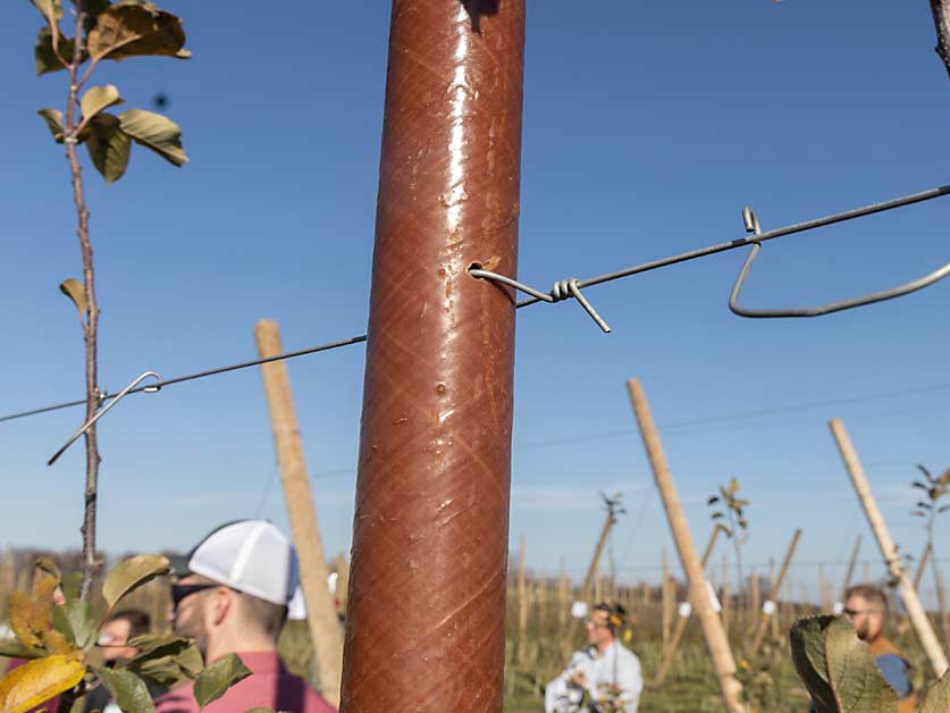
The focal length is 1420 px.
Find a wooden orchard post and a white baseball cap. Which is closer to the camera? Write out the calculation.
Wooden orchard post: at (301, 513), depth: about 410.8 cm
White baseball cap: at (245, 560), depth: about 292.9 cm
Depths: 292.9 < 410.8
Closer: white baseball cap
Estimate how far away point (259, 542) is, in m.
2.957
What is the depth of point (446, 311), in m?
1.536
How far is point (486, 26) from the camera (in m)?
1.614
